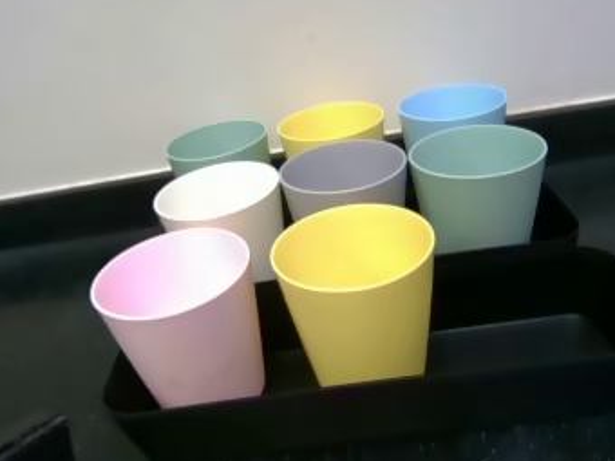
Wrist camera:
1. How far away does the yellow cup at 351,255 sit from the point where this was shot?
Around 30.0 cm
2. What depth does the camera see the blue cup at 451,98 at?
Around 41.7 cm
3. How far apart are the yellow cup at 351,255 and the pink cup at 181,342 in real space, point to point?
Around 9.7 cm
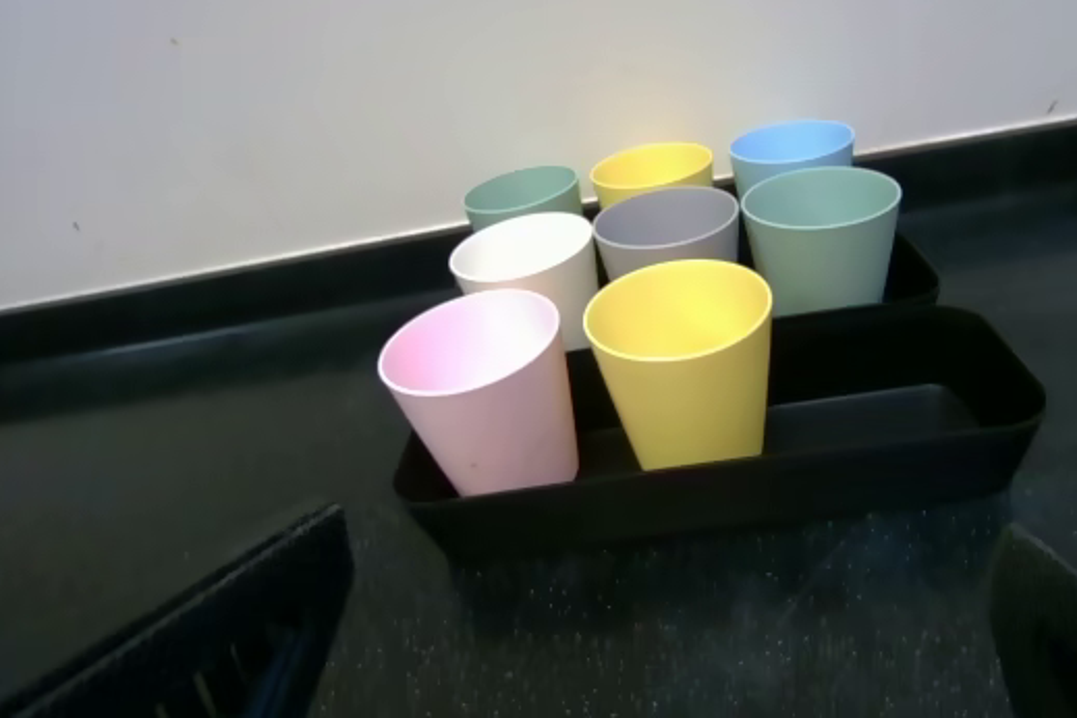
4. How far away does the pink cup at 511,424 sit from the point where this was shot?
Around 26.2 cm
5. What depth does the camera see the yellow cup at 677,320 at?
Around 30.0 cm
6. How far apart are the white cup at 557,268 and the yellow cup at 677,320 in real space, point to point?
Around 6.5 cm
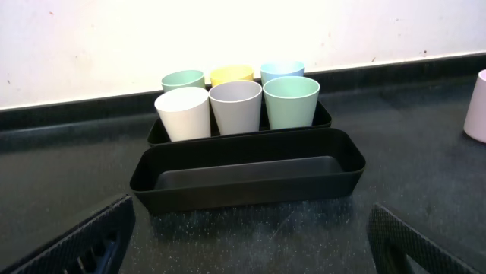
7. How far away does the stored white cup at 184,99 sit from the point where this was shot?
Around 35.7 cm
8. What depth does the camera see the yellow cup at 228,73 at?
Around 41.1 cm
9. How far apart are the blue cup at 270,68 and the stored white cup at 184,99 in real space, point to point?
Around 15.7 cm
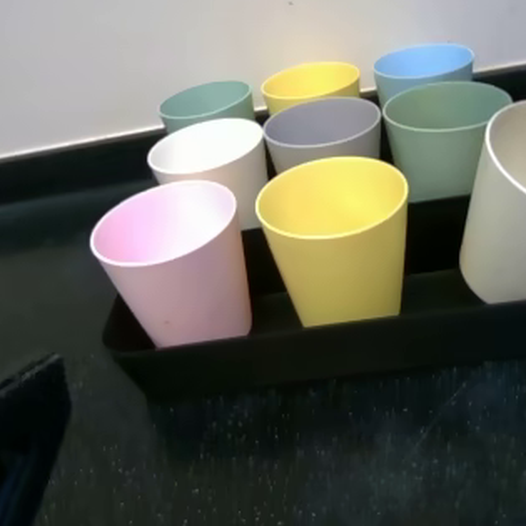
10. How far away does the pink cup at 191,276 sit from the point where this was shot?
Around 25.6 cm
11. What depth does the camera see the yellow cup at 331,206 at?
Around 29.9 cm
12. How far apart are the pink cup at 191,276 and the yellow cup at 331,206 in real space, point to point?
Around 8.9 cm
